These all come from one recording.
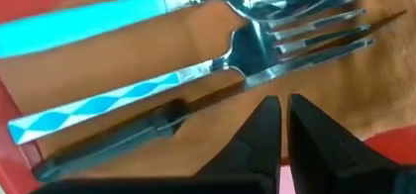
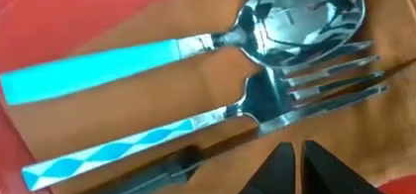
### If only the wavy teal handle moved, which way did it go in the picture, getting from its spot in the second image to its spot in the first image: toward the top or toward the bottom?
toward the top

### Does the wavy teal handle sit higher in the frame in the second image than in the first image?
no

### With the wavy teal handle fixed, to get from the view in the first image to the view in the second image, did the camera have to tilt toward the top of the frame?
yes

